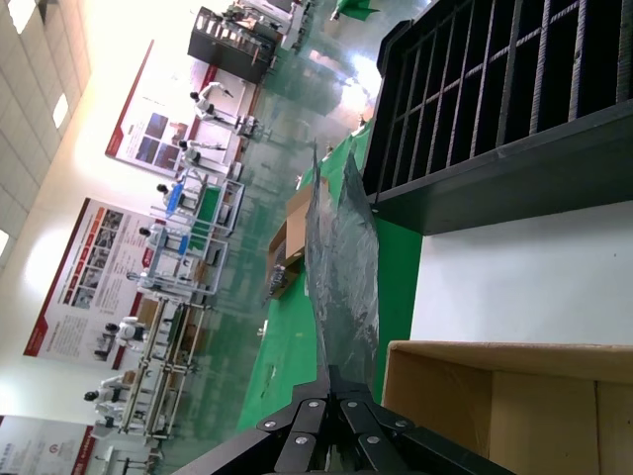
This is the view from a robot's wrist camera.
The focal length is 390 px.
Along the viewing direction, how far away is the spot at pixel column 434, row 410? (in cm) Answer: approximately 42.9 cm
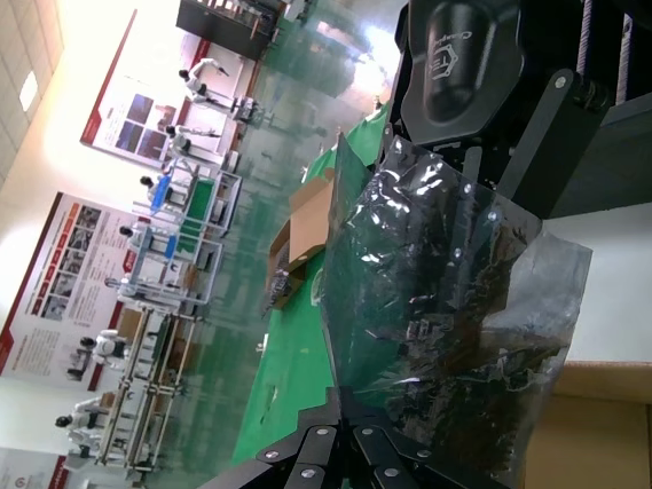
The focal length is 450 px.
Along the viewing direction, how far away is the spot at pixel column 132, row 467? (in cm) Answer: approximately 569.6 cm
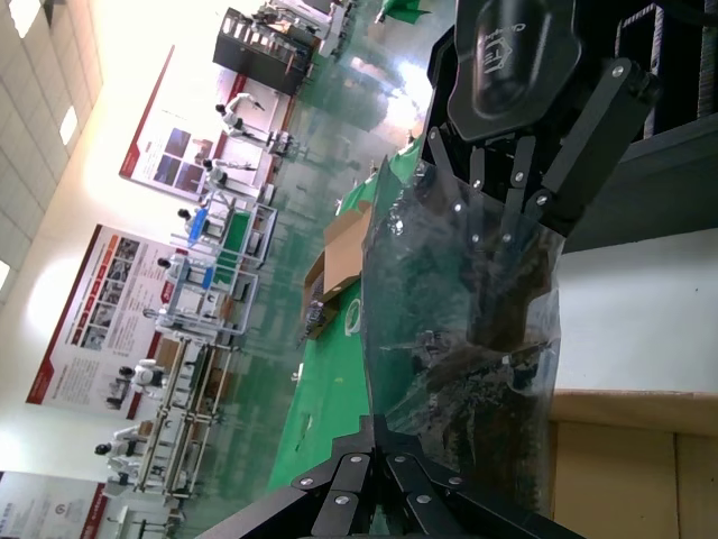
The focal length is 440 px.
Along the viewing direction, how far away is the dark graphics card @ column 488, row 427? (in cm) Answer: approximately 18.6 cm
